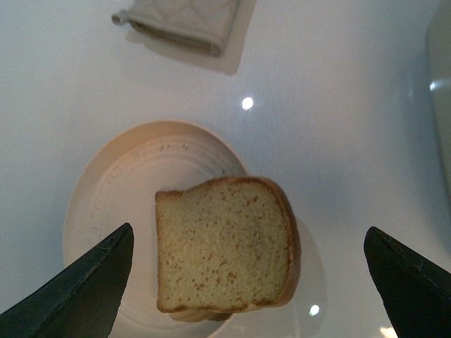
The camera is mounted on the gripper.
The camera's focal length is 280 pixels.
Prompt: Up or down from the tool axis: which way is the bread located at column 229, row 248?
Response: down

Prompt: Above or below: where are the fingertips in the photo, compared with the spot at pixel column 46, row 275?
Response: above

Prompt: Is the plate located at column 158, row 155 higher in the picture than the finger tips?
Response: yes

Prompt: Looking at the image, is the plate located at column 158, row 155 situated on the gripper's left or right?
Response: left

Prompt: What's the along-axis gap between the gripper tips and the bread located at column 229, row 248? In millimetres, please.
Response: 87 mm

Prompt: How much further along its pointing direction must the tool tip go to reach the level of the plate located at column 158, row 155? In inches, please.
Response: 7.8 in

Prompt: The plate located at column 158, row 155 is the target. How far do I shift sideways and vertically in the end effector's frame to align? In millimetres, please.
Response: 81 mm left and 68 mm down

